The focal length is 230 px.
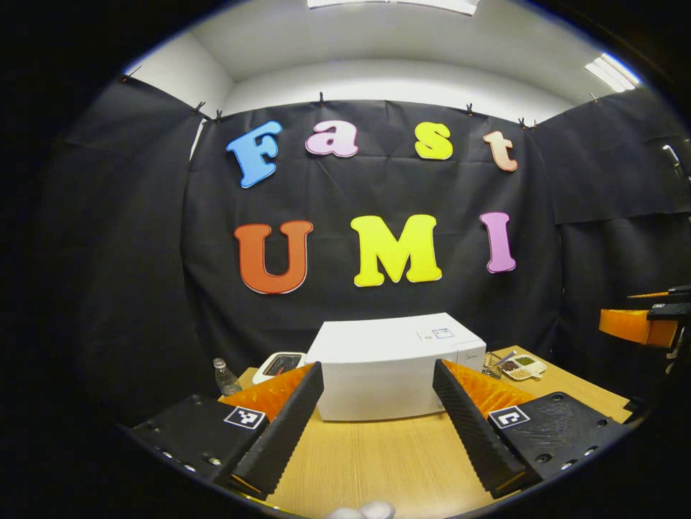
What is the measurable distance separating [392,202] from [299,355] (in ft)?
2.24

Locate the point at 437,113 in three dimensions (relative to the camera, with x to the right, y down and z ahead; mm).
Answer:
(415, -828, 854)

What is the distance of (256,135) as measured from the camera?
831 millimetres

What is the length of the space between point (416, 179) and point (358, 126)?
37.7 centimetres

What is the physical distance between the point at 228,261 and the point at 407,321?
0.68m

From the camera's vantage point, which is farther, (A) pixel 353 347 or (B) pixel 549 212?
(B) pixel 549 212

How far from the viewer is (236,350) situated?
804 millimetres

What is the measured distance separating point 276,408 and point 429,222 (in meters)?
0.87

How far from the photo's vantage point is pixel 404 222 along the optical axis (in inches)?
33.23

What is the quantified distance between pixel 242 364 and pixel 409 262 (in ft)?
2.73

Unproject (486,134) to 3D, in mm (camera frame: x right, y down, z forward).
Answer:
(673, -735, 840)

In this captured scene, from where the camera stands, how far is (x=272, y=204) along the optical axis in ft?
2.73

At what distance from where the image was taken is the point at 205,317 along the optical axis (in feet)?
2.58

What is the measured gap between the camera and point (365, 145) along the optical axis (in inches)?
33.40

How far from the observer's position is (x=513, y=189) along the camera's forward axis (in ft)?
2.64

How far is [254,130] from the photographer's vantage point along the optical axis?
83.0 centimetres

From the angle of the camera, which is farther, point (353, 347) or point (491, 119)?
point (491, 119)

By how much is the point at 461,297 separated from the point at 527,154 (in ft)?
3.12

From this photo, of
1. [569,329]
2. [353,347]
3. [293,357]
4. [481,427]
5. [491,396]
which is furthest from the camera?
[569,329]

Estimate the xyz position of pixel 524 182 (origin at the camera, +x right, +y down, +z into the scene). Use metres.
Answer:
(0.843, -0.443, 0.806)

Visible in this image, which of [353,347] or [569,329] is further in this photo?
[569,329]

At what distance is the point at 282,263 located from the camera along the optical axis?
821mm

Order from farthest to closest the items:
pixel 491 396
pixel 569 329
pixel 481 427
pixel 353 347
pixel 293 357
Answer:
pixel 569 329
pixel 293 357
pixel 353 347
pixel 491 396
pixel 481 427
